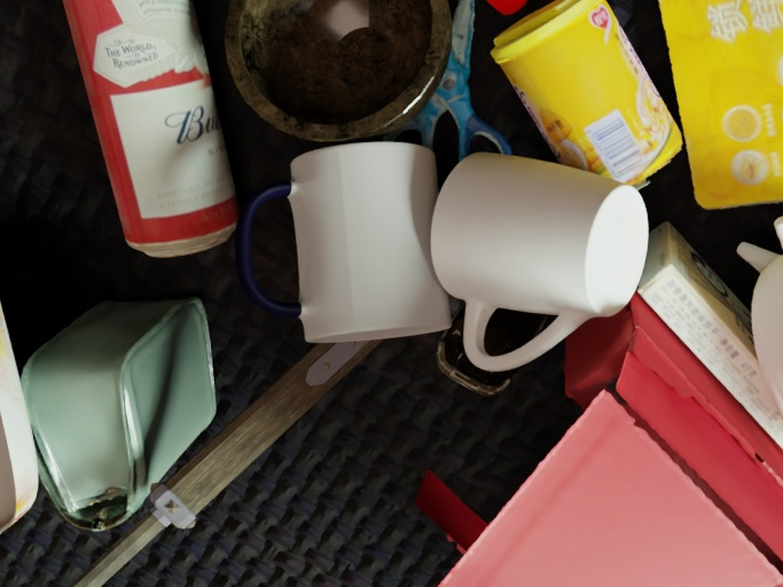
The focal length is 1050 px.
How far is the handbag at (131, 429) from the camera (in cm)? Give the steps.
Opposite edges: (107, 301), (106, 530)
Real size ~ 13.8 cm
Size in pixels = sqrt((107 - 106)**2 + (530 - 301)**2) = 229 px
Distance from the camera = focal length * real size / size in pixels = 1050 * 13.8 / 229 = 63.3 cm
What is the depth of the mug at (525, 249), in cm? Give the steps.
Opposite edges: (510, 155), (510, 371)
Real size ~ 11.2 cm
Size in pixels = 371 - 155 = 216 px
Distance from the camera = focal length * real size / size in pixels = 1050 * 11.2 / 216 = 54.4 cm
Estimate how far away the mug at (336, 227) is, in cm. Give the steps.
Opposite edges: (237, 244), (431, 244)
Real size ~ 10.4 cm
Size in pixels = 431 - 237 = 194 px
Distance from the camera = focal length * real size / size in pixels = 1050 * 10.4 / 194 = 56.3 cm
